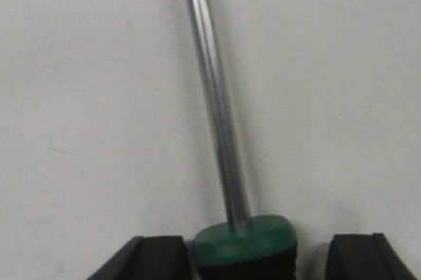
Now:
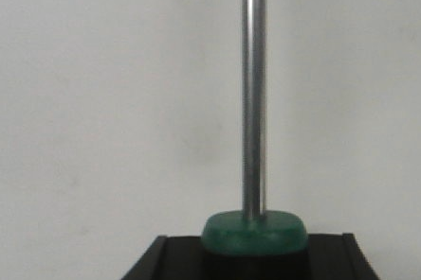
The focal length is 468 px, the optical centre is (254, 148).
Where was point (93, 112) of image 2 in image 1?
[68, 170]
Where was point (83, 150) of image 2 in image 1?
[53, 218]
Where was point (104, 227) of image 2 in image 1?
out of view
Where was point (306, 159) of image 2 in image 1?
hidden
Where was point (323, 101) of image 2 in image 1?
[364, 170]
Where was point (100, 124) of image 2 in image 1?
[77, 186]
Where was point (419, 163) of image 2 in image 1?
out of view
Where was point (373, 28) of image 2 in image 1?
out of view
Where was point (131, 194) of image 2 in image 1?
hidden
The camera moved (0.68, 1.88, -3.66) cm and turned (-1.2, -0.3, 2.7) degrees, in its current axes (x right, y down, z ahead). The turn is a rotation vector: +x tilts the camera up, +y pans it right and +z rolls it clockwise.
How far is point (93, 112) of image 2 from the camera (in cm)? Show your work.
In image 1: (68, 170)
Lens distortion: small
Corrected for the turn = (68, 170) rotated by (1.2, 0.3, -2.7) degrees = (72, 169)
Parallax in y = 169 - 112 = 57 px
Pixels from centre = 169 - 148 = 21 px
Depth = (focal length × move down - pixels from centre × move ahead) / parallax = (468 × 1.88 - 21 × (-3.66)) / 57 = (879.84 - (-76.86)) / 57 = 956.7 / 57 = 16.8 cm
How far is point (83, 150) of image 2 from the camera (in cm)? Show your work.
In image 1: (53, 218)
Lens distortion: small
Corrected for the turn = (53, 218) rotated by (1.2, 0.3, -2.7) degrees = (60, 217)
Parallax in y = 217 - 150 = 67 px
Pixels from centre = 217 - 148 = 69 px
Depth = (focal length × move down - pixels from centre × move ahead) / parallax = (468 × 1.88 - 69 × (-3.66)) / 67 = (879.84 - (-252.54)) / 67 = 1132.38 / 67 = 16.9 cm
